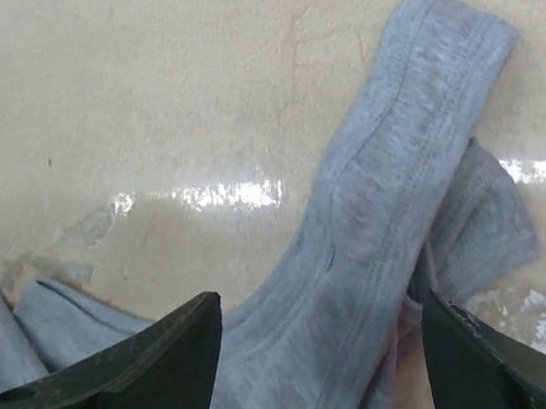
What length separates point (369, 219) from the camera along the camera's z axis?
16.9 centimetres

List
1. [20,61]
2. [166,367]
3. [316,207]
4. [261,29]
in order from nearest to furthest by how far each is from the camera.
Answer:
[166,367] → [316,207] → [261,29] → [20,61]

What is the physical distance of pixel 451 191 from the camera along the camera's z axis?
0.17 m

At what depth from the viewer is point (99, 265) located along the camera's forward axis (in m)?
0.23

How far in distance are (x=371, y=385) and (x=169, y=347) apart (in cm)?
9.0

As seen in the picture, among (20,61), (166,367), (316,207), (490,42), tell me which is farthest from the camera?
(20,61)

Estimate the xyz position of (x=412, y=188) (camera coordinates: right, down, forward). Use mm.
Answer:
(47, -6, 165)

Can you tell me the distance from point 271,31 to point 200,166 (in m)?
0.06

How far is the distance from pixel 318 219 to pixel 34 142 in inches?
5.56

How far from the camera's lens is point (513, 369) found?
8.0 centimetres

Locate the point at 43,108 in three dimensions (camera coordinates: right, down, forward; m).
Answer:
(-0.104, -0.043, 0.241)

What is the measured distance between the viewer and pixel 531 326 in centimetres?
17.6

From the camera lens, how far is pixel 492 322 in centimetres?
18.1

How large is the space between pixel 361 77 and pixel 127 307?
141mm

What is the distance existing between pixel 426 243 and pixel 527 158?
0.05 m

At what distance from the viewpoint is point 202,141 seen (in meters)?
0.22

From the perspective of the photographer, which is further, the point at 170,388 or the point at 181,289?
the point at 181,289

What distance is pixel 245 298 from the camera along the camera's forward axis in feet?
0.69

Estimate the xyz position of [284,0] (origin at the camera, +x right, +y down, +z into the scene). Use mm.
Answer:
(5, -82, 208)

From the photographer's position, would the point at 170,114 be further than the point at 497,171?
Yes

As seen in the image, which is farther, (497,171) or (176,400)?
(497,171)

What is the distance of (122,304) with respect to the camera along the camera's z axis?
8.96 inches

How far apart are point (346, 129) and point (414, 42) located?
0.04 m
